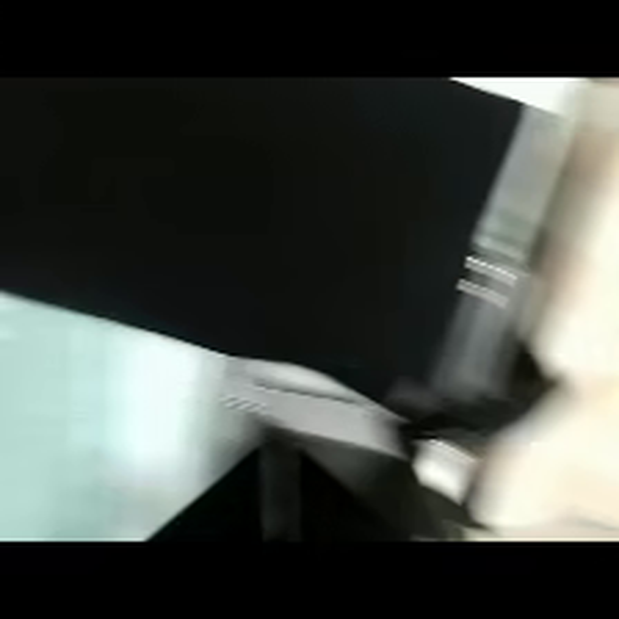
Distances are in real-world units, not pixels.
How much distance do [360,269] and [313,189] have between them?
0.170 ft

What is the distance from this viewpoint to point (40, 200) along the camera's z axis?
1.136ft

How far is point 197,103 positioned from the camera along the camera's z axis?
32.6 cm

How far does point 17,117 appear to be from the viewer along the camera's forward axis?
1.076ft

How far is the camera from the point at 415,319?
0.37m

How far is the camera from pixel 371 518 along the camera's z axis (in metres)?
0.14

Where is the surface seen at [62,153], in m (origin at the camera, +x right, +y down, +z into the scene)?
(-0.109, -0.101, 0.336)

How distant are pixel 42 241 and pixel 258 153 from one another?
13.1cm

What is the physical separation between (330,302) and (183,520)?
24.2cm

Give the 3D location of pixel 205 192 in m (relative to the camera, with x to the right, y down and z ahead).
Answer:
(-0.034, -0.083, 0.345)

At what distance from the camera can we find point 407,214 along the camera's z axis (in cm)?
34.4

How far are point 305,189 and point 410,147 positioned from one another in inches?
2.30

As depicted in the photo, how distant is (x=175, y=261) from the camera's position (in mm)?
362

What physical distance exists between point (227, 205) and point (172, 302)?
6.7cm

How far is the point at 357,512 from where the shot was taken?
0.15 m

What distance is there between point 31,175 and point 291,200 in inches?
5.51

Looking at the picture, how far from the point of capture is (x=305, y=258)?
0.36 metres

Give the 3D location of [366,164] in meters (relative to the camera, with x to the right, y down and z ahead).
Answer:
(0.051, -0.095, 0.335)
